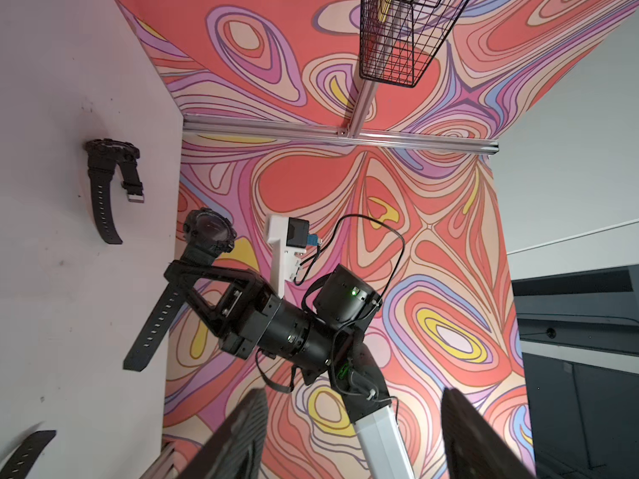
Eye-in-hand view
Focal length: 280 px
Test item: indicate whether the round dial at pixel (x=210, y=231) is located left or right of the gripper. left
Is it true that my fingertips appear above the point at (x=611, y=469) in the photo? yes
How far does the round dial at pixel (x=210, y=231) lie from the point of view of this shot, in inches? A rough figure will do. 12 inches
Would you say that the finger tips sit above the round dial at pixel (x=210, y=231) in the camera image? no
